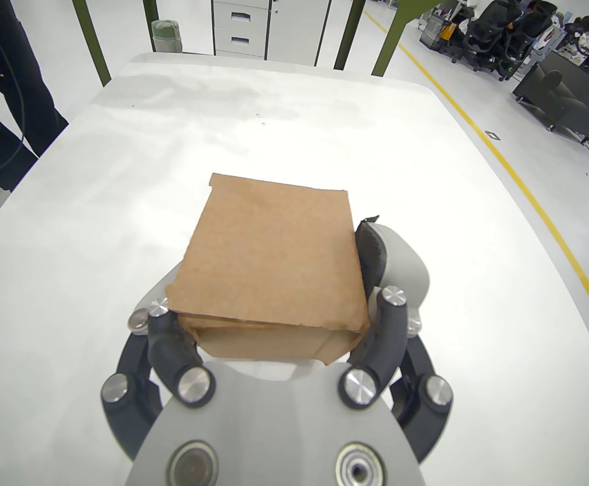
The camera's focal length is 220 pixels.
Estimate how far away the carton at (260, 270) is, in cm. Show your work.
True size ≈ 7.5 cm
Endpoints: (182, 260), (362, 284)
Size in pixels = √((362 − 182)² + (284 − 260)²) = 182 px
Depth = focal length × true size / size in pixels = 220 × 7.5 / 182 = 9.1 cm
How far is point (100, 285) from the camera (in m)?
0.17
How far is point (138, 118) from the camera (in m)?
0.29
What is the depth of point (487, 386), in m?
0.15
